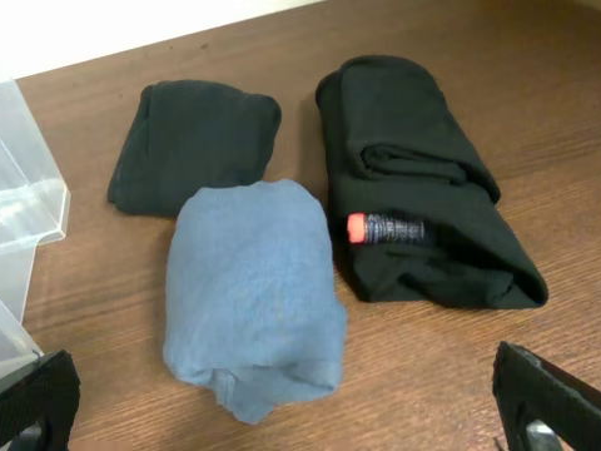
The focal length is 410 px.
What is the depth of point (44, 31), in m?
0.513
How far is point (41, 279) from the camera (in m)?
0.293
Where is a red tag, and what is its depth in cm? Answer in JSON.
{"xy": [357, 228], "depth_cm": 24.5}
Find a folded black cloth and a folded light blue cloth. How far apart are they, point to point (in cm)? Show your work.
Folded black cloth: at (190, 143), depth ≈ 29.9 cm
Folded light blue cloth: at (247, 288), depth ≈ 19.3 cm
Gap in the image plane ≈ 10.1 cm
Depth gap = 29.9 - 19.3 = 10.6 cm
Straight-line distance = √(gap in the image plane² + depth gap²) = √(10.1² + 10.6²) = 14.6 cm
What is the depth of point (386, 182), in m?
0.255
